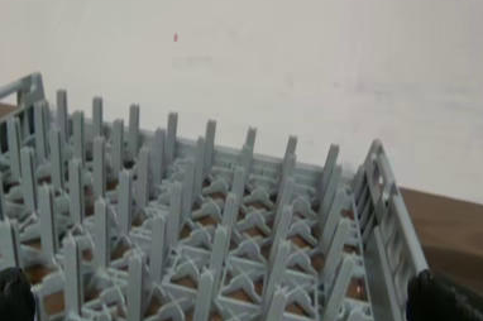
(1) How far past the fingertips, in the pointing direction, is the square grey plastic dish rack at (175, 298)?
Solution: 8.1 inches.
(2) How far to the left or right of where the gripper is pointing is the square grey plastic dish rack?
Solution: 1.5 inches left.
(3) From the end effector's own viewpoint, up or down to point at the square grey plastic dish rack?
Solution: Down.
